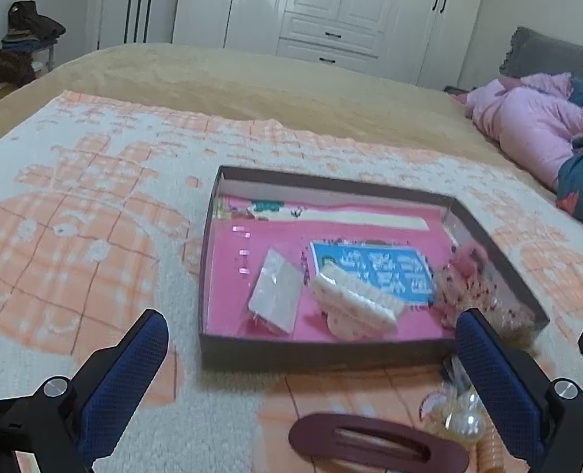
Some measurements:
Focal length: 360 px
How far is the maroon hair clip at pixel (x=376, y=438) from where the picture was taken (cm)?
Approximately 18.3 centimeters.
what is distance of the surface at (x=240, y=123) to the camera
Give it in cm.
About 59.8 centimeters.
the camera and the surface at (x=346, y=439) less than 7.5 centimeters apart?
No
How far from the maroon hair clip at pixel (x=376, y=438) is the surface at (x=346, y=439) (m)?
Estimated: 0.020 meters.
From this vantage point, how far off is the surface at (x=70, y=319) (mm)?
Somewhere near 218 millimeters.
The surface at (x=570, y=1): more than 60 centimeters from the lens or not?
Yes
